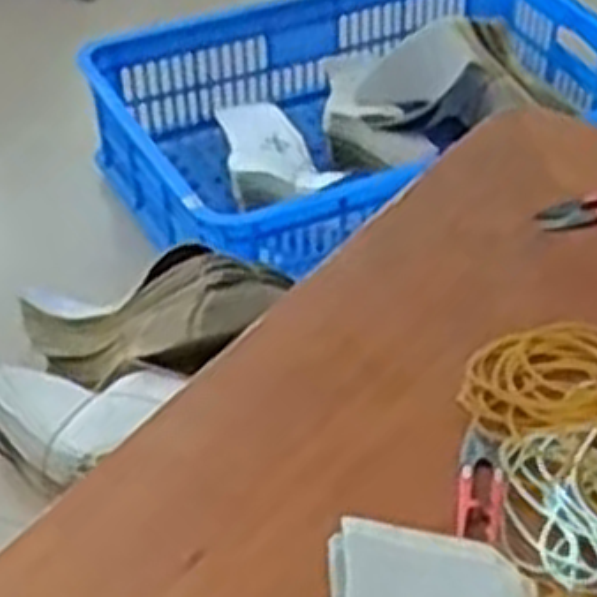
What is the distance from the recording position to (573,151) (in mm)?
861

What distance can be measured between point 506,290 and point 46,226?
3.469ft

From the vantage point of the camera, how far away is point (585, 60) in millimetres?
1611

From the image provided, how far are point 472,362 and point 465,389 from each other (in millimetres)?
20

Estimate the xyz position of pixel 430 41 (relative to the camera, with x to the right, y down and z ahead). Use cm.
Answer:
(15.2, -29.6, 154.1)

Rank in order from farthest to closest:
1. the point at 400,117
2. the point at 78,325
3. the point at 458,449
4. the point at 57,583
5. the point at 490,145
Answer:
the point at 400,117, the point at 78,325, the point at 490,145, the point at 458,449, the point at 57,583

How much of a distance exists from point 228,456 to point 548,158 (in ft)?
1.072

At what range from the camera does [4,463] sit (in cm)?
122.4

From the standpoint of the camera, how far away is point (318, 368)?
703mm

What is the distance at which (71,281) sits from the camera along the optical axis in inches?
67.95

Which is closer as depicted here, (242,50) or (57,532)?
(57,532)

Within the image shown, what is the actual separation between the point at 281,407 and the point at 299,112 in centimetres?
104.3

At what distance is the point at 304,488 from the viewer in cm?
64.3

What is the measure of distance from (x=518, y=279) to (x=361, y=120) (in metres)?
0.838

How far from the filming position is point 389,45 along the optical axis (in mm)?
1683

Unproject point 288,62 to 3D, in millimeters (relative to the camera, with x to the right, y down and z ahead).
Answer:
(-12, -291, 1654)

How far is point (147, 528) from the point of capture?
2.042 feet

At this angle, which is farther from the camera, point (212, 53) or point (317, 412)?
point (212, 53)

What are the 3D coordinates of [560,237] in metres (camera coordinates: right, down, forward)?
(0.158, -0.037, 0.797)

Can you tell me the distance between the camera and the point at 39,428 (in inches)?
48.40

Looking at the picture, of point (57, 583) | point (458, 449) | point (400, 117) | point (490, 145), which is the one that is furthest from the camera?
point (400, 117)

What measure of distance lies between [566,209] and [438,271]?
102mm

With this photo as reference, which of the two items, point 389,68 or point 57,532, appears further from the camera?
point 389,68
